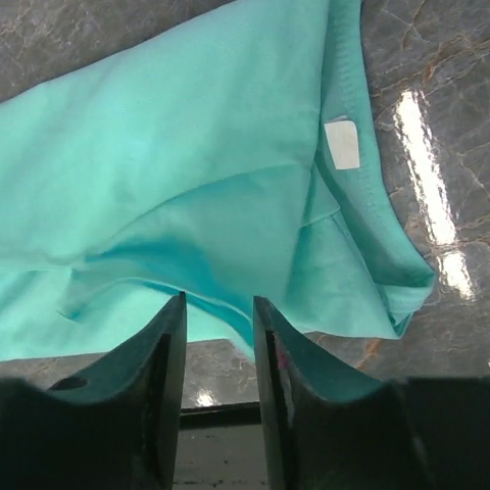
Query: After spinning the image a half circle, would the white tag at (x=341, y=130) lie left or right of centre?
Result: left
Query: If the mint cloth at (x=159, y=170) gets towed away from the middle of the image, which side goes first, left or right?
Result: left
